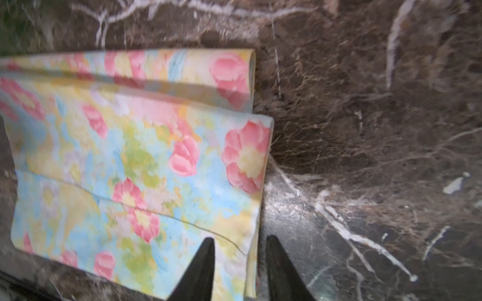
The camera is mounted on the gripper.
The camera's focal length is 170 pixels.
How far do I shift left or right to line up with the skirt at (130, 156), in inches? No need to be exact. 4 inches to the left
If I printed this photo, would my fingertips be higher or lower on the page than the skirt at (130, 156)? Lower
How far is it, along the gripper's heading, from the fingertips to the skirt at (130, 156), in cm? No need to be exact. Approx. 8 centimeters
